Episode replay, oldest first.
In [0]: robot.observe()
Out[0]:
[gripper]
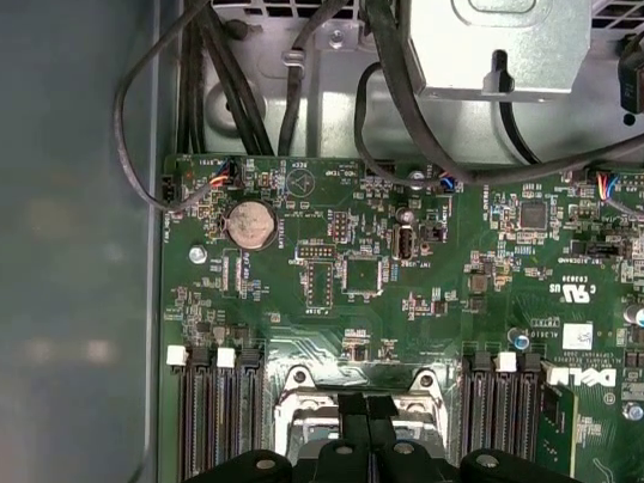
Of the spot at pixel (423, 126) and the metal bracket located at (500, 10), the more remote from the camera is the spot at pixel (423, 126).
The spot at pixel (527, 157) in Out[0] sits 21 centimetres from the camera.
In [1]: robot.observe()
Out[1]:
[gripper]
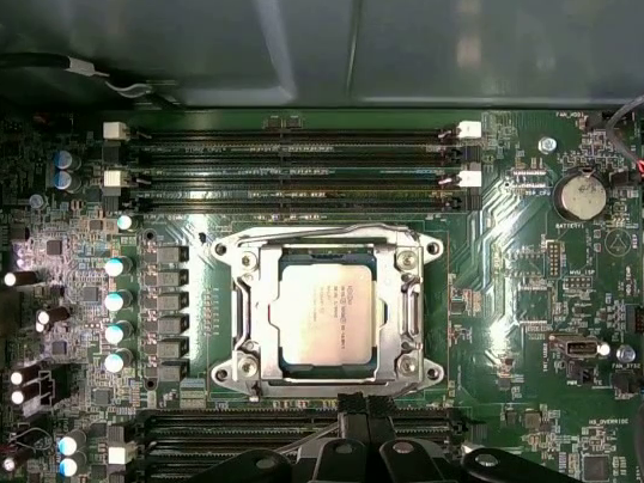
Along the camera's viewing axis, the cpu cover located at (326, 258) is 21 centimetres out.
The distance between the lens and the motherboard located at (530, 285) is 21 centimetres.
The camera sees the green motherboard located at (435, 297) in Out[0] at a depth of 21 centimetres.
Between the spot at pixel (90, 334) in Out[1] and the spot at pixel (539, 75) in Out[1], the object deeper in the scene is the spot at pixel (90, 334) in Out[1].
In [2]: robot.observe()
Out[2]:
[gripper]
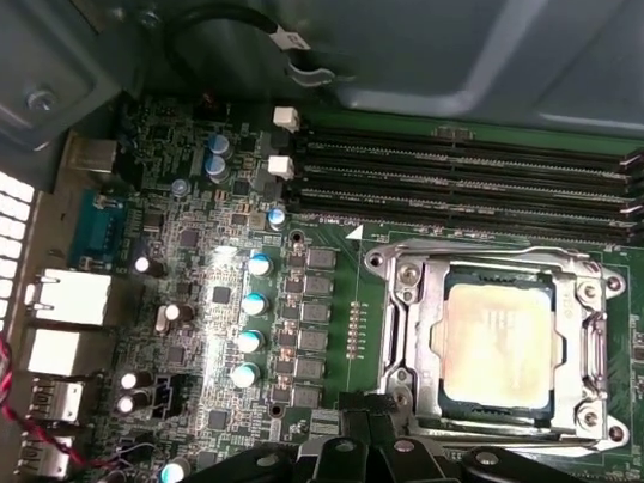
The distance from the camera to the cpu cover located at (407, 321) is 18 centimetres.
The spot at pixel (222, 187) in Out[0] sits 21 centimetres from the camera.
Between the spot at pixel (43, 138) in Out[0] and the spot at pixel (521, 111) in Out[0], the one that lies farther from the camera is the spot at pixel (521, 111) in Out[0].
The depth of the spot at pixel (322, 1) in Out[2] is 14 centimetres.
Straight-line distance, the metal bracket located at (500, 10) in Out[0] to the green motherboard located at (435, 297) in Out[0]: 12 centimetres.
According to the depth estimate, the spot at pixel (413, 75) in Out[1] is 18 centimetres from the camera.
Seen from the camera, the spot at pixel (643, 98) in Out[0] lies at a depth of 17 centimetres.
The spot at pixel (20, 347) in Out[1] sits 21 centimetres from the camera.
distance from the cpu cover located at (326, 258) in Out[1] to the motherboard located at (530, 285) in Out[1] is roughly 9 centimetres
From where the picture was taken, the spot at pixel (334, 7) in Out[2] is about 14 centimetres away.
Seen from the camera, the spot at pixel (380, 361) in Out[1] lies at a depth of 20 centimetres.
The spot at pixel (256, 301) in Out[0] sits 21 centimetres from the camera.
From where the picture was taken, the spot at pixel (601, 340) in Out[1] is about 21 centimetres away.
